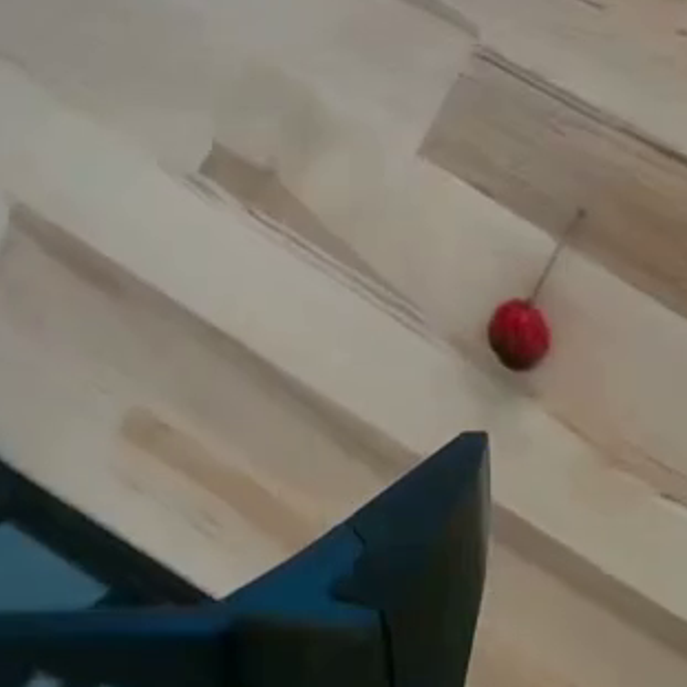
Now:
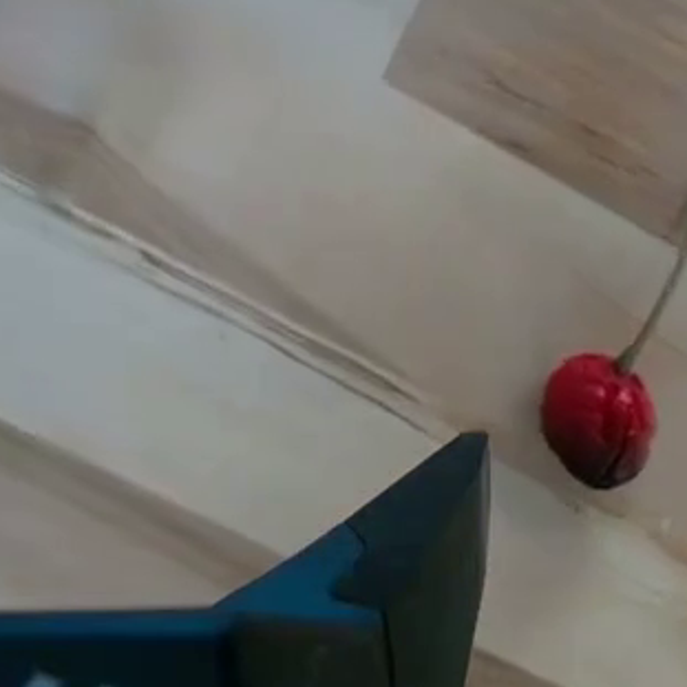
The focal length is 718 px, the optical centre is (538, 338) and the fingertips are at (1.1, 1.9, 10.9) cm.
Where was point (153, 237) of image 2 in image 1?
[297, 229]
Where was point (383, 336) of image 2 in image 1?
[407, 285]
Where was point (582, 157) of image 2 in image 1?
[516, 194]
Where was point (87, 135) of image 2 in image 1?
[270, 178]
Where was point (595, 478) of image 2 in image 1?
[516, 366]
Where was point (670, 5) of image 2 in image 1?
[558, 117]
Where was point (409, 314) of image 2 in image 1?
[422, 274]
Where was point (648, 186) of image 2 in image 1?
[551, 210]
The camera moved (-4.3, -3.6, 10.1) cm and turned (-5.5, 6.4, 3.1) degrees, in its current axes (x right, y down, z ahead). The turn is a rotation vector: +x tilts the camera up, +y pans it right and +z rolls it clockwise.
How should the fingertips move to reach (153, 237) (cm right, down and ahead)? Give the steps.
In image 1: (297, 229)
Lens distortion: small
Without the rotation = (297, 229) rotated by (5.5, -6.4, -3.1) degrees = (190, 167)
Parallax in y = 167 − 237 = -70 px
Pixels from centre = 167 − 338 = -171 px
Depth = (focal length × move down − pixels from centre × move ahead) / parallax = (718 × (-3.6) − (-171) × 10.1) / (-70) = (-2584.8 − (-1727.1)) / (-70) = -857.7 / (-70) = 12.3 cm
Right of the camera = (x − centre x) × depth / focal length = (153 − 538) × 12.3 / 718 = -6.6 cm
Down from the camera = (y − centre y) × depth / focal length = (237 − 338) × 12.3 / 718 = -1.7 cm
Offset = (right, down, depth) − fingertips = (-6.6, -1.7, 12.3) − (1.1, 1.9, 10.9) = (-7.7, -3.6, 1.4) cm
Would closing now pinch that exact spot? no
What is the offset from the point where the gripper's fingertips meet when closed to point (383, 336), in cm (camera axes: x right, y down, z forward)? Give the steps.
In image 1: (407, 285)
Lens distortion: small
Without the rotation = (407, 285) rotated by (5.5, -6.4, -3.1) degrees = (315, 222)
Parallax in y = 222 − 336 = -114 px
Pixels from centre = 222 − 338 = -116 px
Depth = (focal length × move down − pixels from centre × move ahead) / parallax = (718 × (-3.6) − (-116) × 10.1) / (-114) = (-2584.8 − (-1171.6)) / (-114) = -1413.2 / (-114) = 12.4 cm
Right of the camera = (x − centre x) × depth / focal length = (383 − 538) × 12.4 / 718 = -2.7 cm
Down from the camera = (y − centre y) × depth / focal length = (336 − 338) × 12.4 / 718 = 0.0 cm
Offset = (right, down, depth) − fingertips = (-2.7, 0.0, 12.4) − (1.1, 1.9, 10.9) = (-3.8, -1.9, 1.5) cm
Would closing now pinch that exact spot? no
